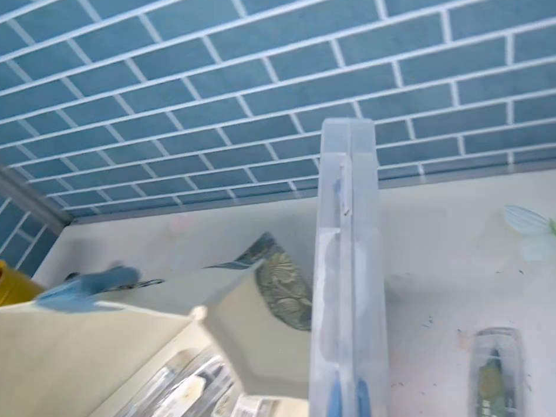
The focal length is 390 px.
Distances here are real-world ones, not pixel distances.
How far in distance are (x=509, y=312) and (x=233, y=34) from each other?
17.83 inches

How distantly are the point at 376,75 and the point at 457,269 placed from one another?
9.89 inches

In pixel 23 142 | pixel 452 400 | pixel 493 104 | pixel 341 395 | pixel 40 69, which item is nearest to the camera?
pixel 341 395

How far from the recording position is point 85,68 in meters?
0.619

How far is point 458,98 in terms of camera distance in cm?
47.9

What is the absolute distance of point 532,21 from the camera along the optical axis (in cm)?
38.6

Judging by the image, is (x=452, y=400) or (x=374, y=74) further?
(x=374, y=74)

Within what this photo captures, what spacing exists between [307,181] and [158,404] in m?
0.385

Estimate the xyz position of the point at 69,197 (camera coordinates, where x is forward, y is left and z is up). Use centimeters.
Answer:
(89.5, 41.8, 1.8)

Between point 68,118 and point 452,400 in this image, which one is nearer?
point 452,400

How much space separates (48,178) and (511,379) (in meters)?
0.864

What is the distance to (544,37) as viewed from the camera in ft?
1.285

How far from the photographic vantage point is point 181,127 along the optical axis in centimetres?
66.9

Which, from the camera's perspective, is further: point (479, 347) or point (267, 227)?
point (267, 227)

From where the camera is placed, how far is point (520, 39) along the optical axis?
1.320 ft

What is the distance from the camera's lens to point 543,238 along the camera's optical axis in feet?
1.415

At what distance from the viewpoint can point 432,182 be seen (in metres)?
0.569

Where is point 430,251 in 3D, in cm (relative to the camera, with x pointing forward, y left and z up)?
(49.0, -20.1, -5.3)

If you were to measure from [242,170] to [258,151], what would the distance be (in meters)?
0.057

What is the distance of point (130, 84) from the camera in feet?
2.053

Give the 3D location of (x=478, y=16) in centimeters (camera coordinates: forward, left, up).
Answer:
(40.4, -21.7, 19.3)

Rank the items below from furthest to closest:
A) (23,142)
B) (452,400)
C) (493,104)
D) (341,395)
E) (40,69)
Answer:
(23,142) → (40,69) → (493,104) → (452,400) → (341,395)

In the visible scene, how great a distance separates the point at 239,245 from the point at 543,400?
470 millimetres
